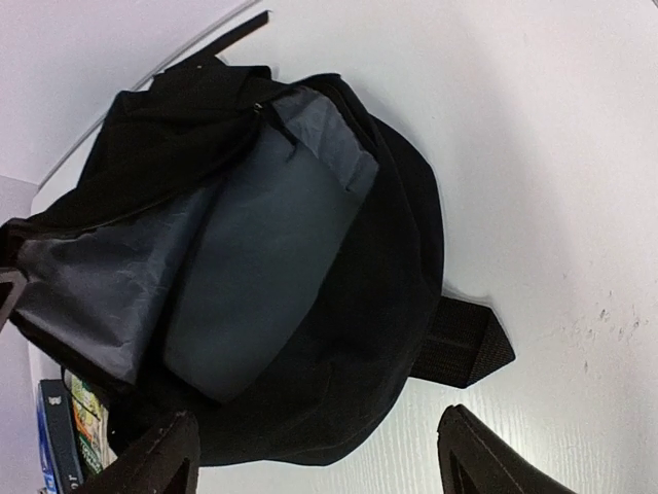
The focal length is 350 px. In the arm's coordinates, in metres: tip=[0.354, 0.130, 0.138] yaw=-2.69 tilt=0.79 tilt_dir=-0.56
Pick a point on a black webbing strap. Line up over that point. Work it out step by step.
Black webbing strap: at (463, 345)
Spot straight below the gripper: (426, 360)
Error right in the image ≈ 0.024 m
Error up in the image ≈ 0.010 m
Image right, in the arm's axes = (cos(yaw), sin(yaw)) = (cos(-2.69), sin(-2.69)) = (-0.900, -0.436)
Image up, in the arm's axes = (-sin(yaw), cos(yaw)) = (0.436, -0.900)
Move = error right · image right + error up · image up = 0.024 · (-0.900, -0.436) + 0.010 · (0.436, -0.900) = (-0.017, -0.019) m
New position = tip + move = (0.354, 0.130) + (-0.017, -0.019) = (0.337, 0.111) m
Length of the move = √((-0.017)² + (-0.019)²) = 0.025 m
Lined up before moving (within 0.02 m)? 0.025 ≥ 0.02, so no
